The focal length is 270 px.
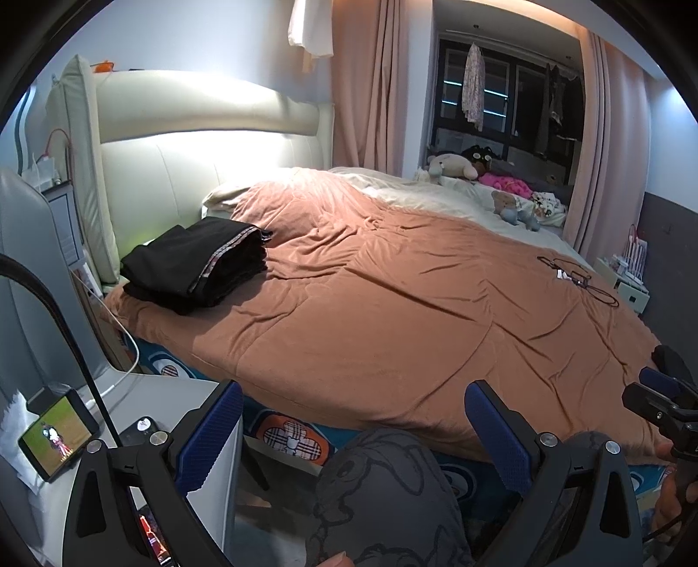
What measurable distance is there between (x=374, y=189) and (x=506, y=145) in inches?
71.69

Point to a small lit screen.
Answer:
(57,436)

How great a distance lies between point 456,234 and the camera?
3.377ft

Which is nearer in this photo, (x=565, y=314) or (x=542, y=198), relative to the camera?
(x=565, y=314)

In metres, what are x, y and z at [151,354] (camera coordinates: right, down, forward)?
(-0.416, 0.111, 0.437)

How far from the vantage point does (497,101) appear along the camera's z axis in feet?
5.827

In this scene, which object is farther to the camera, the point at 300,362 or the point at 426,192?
the point at 426,192

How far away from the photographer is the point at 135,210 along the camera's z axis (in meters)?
0.556

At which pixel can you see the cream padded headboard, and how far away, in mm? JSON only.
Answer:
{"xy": [183, 170], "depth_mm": 690}

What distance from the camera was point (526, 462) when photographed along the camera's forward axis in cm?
5.6

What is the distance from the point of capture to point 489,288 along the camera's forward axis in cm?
66.3

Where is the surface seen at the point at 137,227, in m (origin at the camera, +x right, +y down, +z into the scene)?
(-0.626, -0.217, 0.579)

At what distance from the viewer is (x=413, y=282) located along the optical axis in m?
0.647

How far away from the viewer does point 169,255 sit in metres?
0.414

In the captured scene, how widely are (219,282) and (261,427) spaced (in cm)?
28.7

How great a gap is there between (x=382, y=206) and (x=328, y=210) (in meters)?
0.329

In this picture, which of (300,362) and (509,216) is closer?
(300,362)

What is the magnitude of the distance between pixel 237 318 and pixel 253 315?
31 mm

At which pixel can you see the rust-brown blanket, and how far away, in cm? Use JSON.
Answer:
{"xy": [393, 314], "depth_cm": 52.5}

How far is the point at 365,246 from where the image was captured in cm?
80.7
